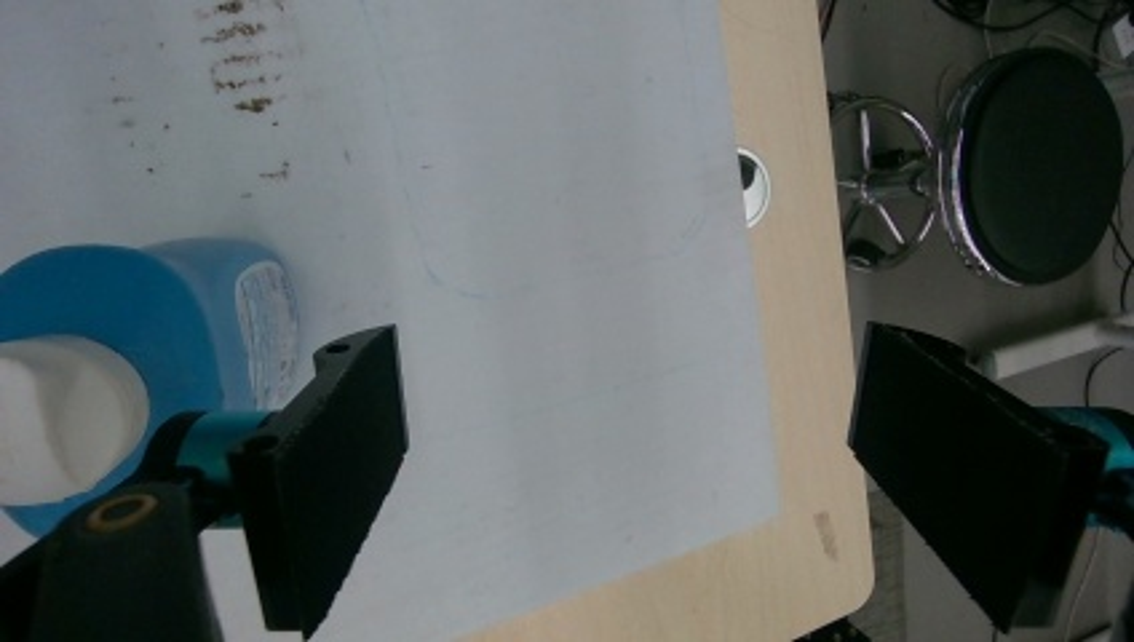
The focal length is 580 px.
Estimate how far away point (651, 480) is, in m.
0.376
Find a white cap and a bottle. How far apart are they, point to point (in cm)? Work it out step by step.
White cap: at (73, 389), depth ≈ 11.1 cm
Bottle: at (151, 330), depth ≈ 13.7 cm
Offset in the image plane ≈ 1.1 cm
Depth offset = 13.7 − 11.1 = 2.6 cm
Straight-line distance = √(offset in the image plane² + depth offset²) = √(1.1² + 2.6²) = 2.8 cm
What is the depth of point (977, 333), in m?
1.399
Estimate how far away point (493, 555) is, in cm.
34.8
